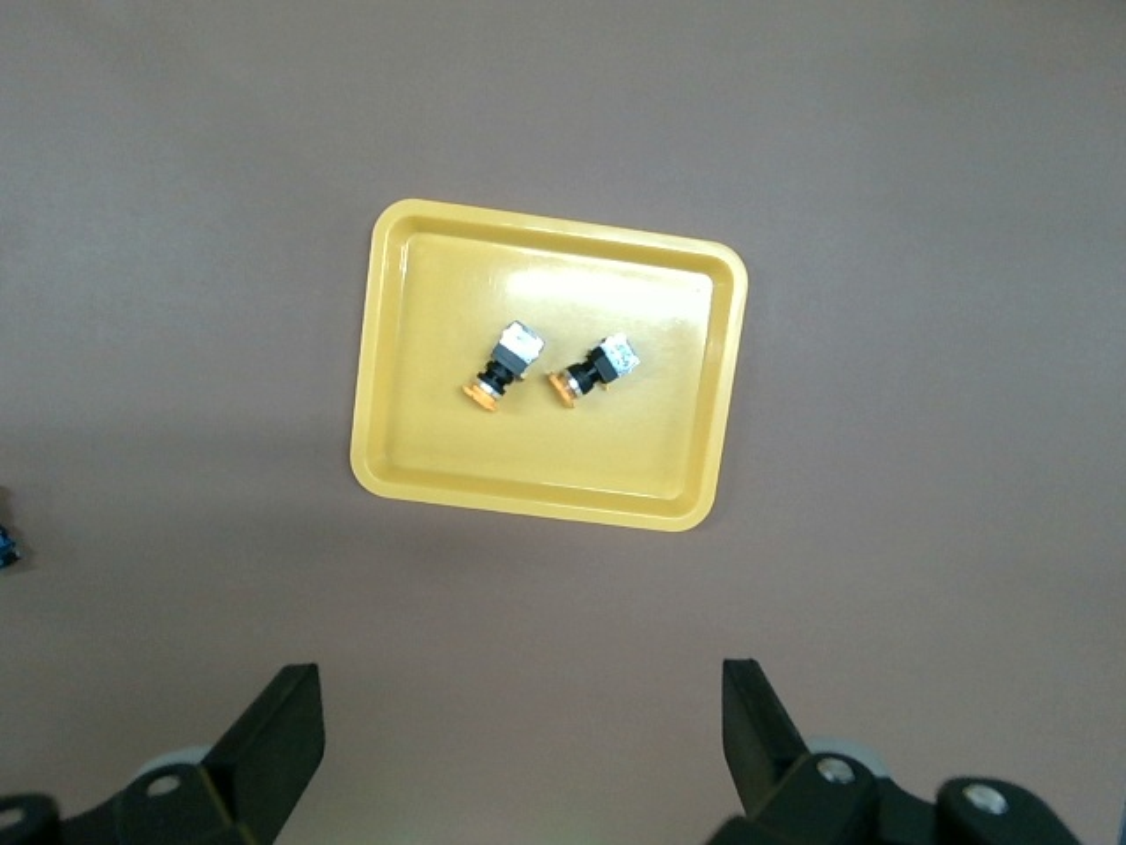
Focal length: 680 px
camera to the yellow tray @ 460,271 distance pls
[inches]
The yellow tray @ 460,271 appears at a camera distance of 24.5 inches.
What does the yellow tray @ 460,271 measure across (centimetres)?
For the yellow tray @ 460,271, the width is 33.1 centimetres.
